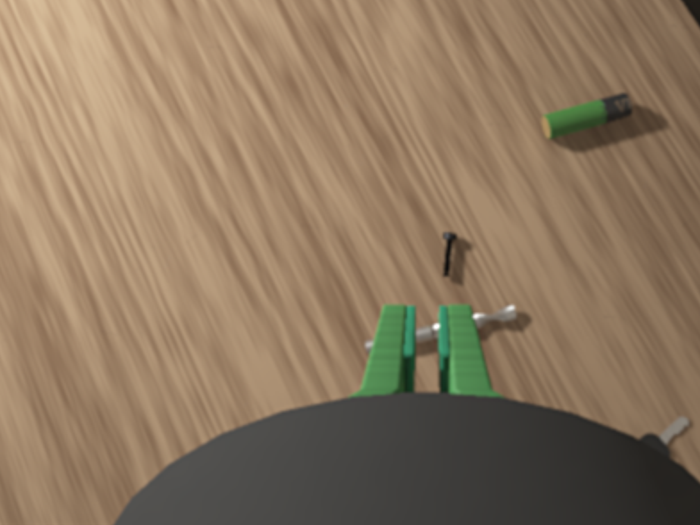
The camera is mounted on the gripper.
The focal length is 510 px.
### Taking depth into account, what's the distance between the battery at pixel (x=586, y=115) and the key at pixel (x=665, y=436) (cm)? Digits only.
25.7

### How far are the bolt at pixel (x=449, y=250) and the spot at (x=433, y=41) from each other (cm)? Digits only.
18.7

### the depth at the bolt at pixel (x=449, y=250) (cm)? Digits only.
40.4

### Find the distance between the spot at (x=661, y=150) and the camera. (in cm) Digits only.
38.4

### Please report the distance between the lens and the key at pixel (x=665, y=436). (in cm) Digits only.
36.7

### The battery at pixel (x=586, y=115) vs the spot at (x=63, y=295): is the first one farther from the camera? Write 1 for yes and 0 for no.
0

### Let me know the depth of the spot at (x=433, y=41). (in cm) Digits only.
42.9

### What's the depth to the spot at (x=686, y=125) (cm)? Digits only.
38.2

